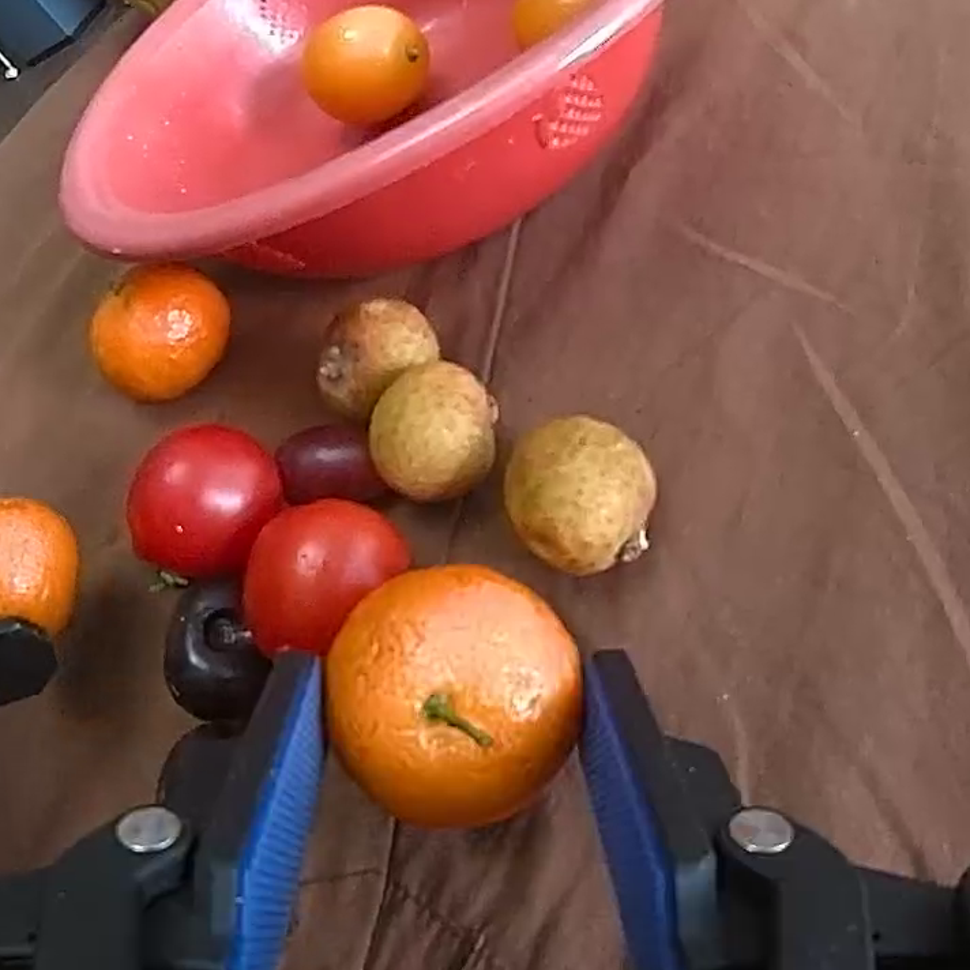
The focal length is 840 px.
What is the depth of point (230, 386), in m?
0.219
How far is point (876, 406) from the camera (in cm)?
14.1
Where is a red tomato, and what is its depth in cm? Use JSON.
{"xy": [322, 553], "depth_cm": 14.4}
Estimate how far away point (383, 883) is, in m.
0.135
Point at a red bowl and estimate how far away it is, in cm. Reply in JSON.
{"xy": [200, 147], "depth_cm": 24.7}
